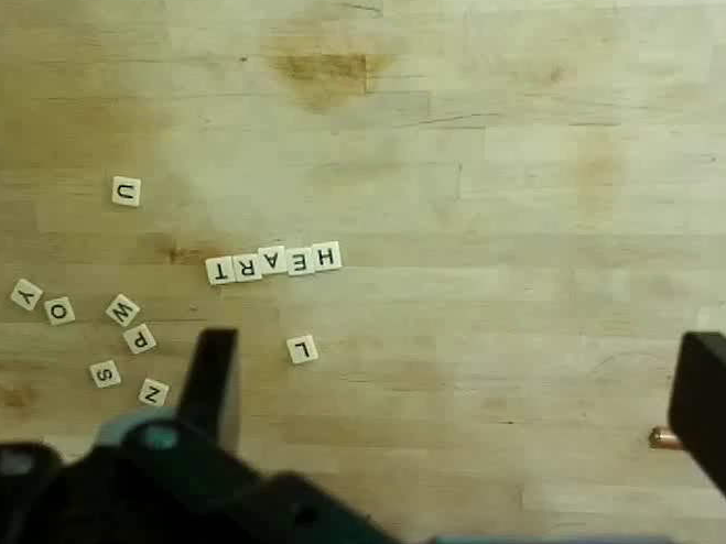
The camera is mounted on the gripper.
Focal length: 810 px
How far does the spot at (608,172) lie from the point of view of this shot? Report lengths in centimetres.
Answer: 52.2 centimetres.
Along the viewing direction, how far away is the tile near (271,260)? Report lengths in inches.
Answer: Looks like 21.8 inches.
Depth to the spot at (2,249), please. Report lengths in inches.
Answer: It's about 22.3 inches away.
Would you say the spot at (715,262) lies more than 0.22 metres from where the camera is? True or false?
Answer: true
